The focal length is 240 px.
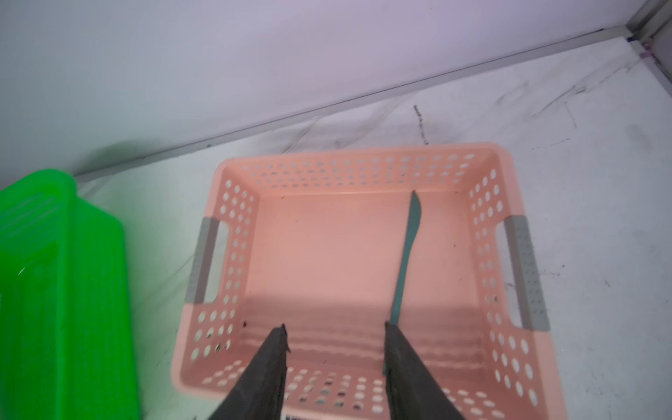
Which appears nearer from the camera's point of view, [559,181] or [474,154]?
[474,154]

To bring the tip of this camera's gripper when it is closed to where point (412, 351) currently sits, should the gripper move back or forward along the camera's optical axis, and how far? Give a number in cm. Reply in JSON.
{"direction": "back", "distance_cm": 1.8}

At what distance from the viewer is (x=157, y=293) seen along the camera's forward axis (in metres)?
0.316

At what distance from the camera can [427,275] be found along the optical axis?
0.860 ft

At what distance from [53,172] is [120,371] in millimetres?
238

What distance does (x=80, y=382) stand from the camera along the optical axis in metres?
0.216

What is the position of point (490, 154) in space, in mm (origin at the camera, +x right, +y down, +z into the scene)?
(146, -42, 217)

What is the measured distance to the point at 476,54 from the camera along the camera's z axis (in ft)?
1.116

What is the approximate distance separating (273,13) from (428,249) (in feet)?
0.985

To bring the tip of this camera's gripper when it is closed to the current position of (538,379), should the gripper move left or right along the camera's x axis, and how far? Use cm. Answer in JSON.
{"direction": "right", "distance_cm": 14.1}

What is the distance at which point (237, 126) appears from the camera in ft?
1.306

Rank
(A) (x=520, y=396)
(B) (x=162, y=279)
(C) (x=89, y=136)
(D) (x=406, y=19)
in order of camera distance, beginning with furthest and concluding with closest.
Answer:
(C) (x=89, y=136) > (B) (x=162, y=279) > (D) (x=406, y=19) > (A) (x=520, y=396)

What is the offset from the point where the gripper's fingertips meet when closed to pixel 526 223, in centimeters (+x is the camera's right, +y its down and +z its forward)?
(15.6, -3.6, 9.3)

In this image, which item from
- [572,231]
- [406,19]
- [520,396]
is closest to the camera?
[520,396]

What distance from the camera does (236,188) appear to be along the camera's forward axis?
0.936 ft

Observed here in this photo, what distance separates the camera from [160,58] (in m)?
0.282

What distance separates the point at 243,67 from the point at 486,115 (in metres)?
0.326

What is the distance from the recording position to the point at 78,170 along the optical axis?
1.428ft

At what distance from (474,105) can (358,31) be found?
18.0cm

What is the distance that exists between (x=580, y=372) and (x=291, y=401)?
261 mm

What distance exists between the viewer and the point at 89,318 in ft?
0.806

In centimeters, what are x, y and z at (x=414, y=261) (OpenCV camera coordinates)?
(9.4, 6.2, 26.9)

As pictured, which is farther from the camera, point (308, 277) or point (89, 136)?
point (89, 136)

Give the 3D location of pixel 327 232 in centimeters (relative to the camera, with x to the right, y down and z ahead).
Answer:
(-0.6, 3.5, 29.8)

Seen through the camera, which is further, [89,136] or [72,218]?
[89,136]

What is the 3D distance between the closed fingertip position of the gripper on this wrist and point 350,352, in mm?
187

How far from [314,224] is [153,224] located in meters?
0.248
